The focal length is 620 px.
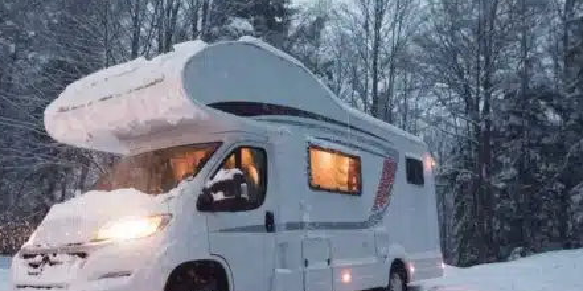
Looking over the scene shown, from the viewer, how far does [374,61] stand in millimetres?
28190

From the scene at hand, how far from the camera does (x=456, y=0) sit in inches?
1005

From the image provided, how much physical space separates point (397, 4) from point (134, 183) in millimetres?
23621

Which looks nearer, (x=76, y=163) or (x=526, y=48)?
(x=76, y=163)

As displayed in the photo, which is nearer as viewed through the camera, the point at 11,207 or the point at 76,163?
the point at 76,163

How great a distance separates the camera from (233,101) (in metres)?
7.00

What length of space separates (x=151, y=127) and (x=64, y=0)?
44.3 ft

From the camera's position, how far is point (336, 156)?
28.2ft

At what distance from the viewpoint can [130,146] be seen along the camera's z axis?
7484mm

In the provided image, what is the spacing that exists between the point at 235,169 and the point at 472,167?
80.4ft

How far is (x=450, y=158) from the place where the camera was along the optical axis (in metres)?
31.9

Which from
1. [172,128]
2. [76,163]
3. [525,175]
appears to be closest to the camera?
[172,128]

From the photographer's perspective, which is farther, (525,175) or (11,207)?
(525,175)

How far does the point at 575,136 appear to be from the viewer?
28286 millimetres

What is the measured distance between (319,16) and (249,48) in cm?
1954

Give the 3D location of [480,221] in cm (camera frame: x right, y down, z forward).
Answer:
(754, 302, 2540)

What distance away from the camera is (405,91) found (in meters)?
29.8

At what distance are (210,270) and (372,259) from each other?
338 centimetres

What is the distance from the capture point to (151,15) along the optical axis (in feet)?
58.5

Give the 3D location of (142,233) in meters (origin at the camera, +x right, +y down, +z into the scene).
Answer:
(-1.37, 0.81, 5.73)

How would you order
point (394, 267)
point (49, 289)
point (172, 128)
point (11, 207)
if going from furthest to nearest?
point (11, 207), point (394, 267), point (172, 128), point (49, 289)

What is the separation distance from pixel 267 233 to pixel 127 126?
6.53 feet

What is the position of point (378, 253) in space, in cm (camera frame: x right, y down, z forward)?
(127, 157, 926)
